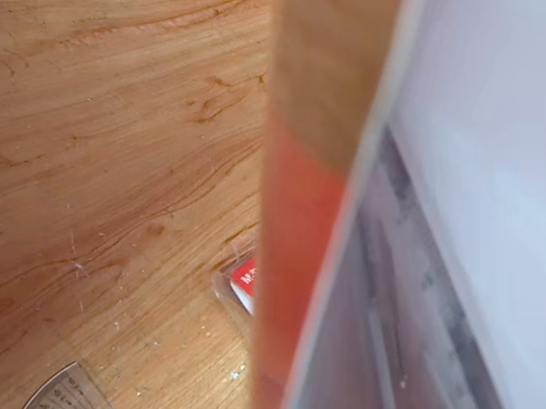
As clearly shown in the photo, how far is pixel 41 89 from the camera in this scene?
37.1 cm

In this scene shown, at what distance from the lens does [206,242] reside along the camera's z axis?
1.182 ft

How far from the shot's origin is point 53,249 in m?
0.32

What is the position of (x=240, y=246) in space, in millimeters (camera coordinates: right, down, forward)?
(-18, 26, 369)

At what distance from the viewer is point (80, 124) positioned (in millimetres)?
369

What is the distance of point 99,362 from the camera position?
299mm

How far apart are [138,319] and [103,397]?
0.04 meters

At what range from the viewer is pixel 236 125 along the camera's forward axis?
0.42 meters

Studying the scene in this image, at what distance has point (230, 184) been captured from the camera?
0.39 m

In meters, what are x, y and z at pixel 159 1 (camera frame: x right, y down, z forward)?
(-0.085, -0.154, 0.462)

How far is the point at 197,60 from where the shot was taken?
445mm

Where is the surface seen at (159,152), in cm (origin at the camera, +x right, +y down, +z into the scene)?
(-7.0, -3.3, 38.3)

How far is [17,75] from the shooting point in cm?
37.0

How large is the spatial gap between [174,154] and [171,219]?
5.0 cm
